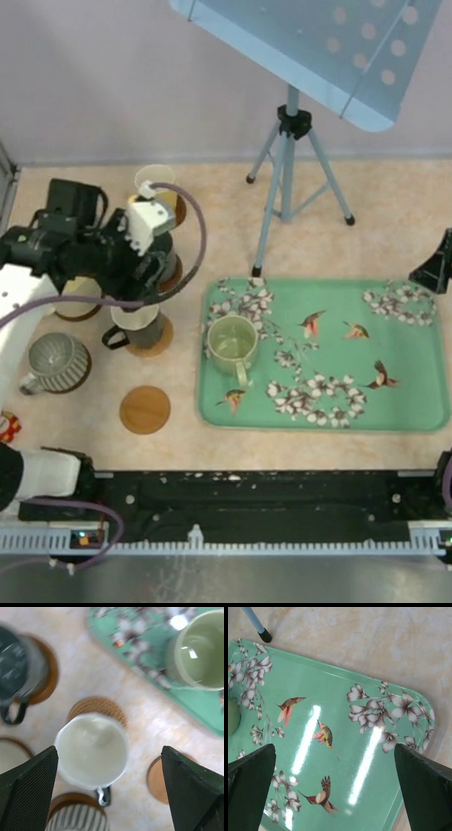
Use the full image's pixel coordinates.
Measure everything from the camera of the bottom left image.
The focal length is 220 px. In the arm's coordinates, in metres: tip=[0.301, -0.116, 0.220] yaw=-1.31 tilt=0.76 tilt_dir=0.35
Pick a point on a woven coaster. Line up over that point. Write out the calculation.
Woven coaster: at (96, 707)
Going straight down, the gripper lands at: (116, 732)
Gap right in the picture ≈ -0.037 m
Gap up in the picture ≈ 0.022 m
Picture right, in the arm's axes = (cos(yaw), sin(yaw)) = (cos(-1.31), sin(-1.31)) = (0.258, -0.966)
Picture up, in the arm's axes = (-sin(yaw), cos(yaw)) = (0.966, 0.258)
Move = gap right × picture right + gap up × picture up = -0.037 × (0.258, -0.966) + 0.022 × (0.966, 0.258) = (0.012, 0.041) m
Goal = tip + move = (0.301, -0.116) + (0.012, 0.041) = (0.313, -0.075) m
Distance to move = √(0.012² + 0.041²) = 0.043 m
Lined up to begin with (within 0.02 m)? 0.043 ≥ 0.02, so no
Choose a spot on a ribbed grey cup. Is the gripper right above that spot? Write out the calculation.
Ribbed grey cup: at (75, 827)
Going straight down, the gripper lands at: (116, 732)
Gap right in the picture ≈ -0.055 m
Gap up in the picture ≈ -0.136 m
Picture right, in the arm's axes = (cos(yaw), sin(yaw)) = (cos(-1.31), sin(-1.31)) = (0.258, -0.966)
Picture up, in the arm's axes = (-sin(yaw), cos(yaw)) = (0.966, 0.258)
Move = gap right × picture right + gap up × picture up = -0.055 × (0.258, -0.966) + (-0.136) × (0.966, 0.258) = (-0.146, 0.018) m
Goal = tip + move = (0.301, -0.116) + (-0.146, 0.018) = (0.155, -0.098) m
Distance to move = √((-0.146)² + 0.018²) = 0.147 m
Lined up (within 0.02 m)? 0.147 ≥ 0.02, so no
